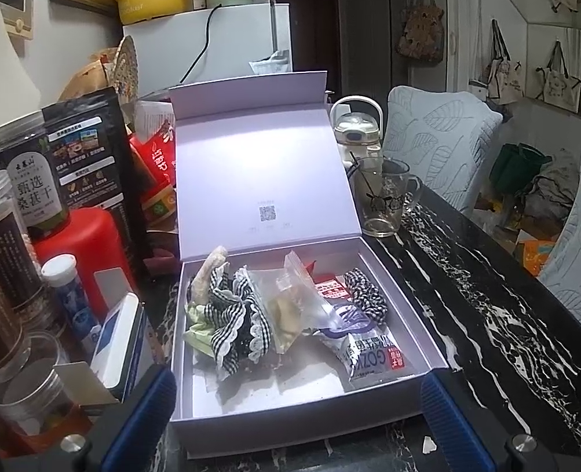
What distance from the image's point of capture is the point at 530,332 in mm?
342

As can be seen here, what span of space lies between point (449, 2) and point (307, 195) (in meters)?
1.94

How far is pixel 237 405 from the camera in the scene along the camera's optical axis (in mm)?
294

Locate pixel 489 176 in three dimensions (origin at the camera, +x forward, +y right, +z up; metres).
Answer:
(2.062, 1.302, 0.422)

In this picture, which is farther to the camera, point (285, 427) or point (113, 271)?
point (113, 271)

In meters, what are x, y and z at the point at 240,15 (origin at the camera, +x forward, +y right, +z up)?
(0.930, -0.152, 0.678)

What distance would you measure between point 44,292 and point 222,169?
27.8 centimetres

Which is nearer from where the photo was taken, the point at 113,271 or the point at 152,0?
the point at 113,271

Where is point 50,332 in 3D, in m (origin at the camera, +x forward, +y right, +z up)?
(0.250, -0.211, -0.078)

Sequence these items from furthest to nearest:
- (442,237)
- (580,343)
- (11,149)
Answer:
1. (442,237)
2. (580,343)
3. (11,149)

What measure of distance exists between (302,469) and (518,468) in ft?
0.75

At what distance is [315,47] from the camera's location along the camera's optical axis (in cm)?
360.7

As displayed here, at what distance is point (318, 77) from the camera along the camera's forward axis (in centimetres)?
48.2

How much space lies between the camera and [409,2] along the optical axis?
206.1 cm

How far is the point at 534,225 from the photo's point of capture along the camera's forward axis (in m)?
1.68

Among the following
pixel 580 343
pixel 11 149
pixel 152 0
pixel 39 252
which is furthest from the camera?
pixel 152 0

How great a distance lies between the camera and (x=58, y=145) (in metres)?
0.34

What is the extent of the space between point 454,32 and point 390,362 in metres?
2.07

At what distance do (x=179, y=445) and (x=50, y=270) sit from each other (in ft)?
0.61

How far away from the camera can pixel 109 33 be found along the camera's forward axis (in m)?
0.94

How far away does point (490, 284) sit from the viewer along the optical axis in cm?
42.9

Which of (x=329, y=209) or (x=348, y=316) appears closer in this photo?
(x=348, y=316)

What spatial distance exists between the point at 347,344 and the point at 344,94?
393.3 centimetres
